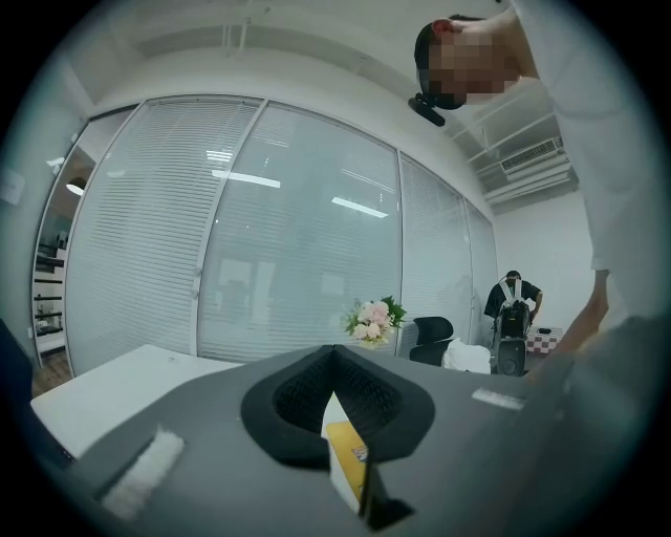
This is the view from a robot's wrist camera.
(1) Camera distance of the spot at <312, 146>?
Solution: About 31.7 inches.
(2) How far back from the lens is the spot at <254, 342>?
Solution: Depth: 24.0 inches.
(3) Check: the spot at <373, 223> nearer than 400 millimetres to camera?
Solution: No.
